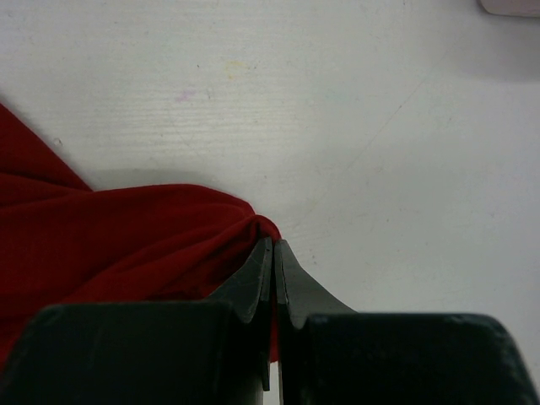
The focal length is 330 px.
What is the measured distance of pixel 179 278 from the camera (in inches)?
7.10

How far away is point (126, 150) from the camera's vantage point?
0.636ft

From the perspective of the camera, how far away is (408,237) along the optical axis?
10.46 inches

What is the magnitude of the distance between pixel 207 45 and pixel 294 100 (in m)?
0.064

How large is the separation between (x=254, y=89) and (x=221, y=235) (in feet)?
0.319

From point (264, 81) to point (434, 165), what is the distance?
0.498 ft

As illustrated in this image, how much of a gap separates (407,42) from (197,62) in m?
0.154

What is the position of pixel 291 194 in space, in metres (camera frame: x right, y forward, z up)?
(0.010, 0.230, 0.009)

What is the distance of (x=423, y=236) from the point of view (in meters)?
0.270

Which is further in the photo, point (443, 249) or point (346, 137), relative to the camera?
point (443, 249)

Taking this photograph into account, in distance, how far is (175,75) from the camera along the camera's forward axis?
0.197 m

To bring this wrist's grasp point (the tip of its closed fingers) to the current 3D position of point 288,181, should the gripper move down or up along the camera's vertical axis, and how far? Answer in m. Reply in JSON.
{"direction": "up", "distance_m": 0.036}

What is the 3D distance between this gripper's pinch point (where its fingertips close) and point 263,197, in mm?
79

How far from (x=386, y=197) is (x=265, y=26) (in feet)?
0.483

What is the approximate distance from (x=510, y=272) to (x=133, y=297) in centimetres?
32.5

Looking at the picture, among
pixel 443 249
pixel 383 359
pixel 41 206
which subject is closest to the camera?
pixel 383 359

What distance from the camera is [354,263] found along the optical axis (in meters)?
0.253

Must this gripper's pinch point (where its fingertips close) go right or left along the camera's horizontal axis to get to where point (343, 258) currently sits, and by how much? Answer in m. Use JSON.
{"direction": "right", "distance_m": 0.052}

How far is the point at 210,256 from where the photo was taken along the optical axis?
0.600 ft

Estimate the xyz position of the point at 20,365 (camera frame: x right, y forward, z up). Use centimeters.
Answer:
(-2.4, 3.0, -1.5)

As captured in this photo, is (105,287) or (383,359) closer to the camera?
(383,359)

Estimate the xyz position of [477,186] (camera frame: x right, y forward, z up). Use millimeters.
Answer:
(171, 281, 19)

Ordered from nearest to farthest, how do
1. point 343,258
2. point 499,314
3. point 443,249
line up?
point 343,258, point 443,249, point 499,314

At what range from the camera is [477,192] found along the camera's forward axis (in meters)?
0.282

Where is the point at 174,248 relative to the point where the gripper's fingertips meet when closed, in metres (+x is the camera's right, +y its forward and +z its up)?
(-0.056, 0.036, -0.005)

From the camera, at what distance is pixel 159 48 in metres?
0.192

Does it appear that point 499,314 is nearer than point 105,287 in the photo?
No
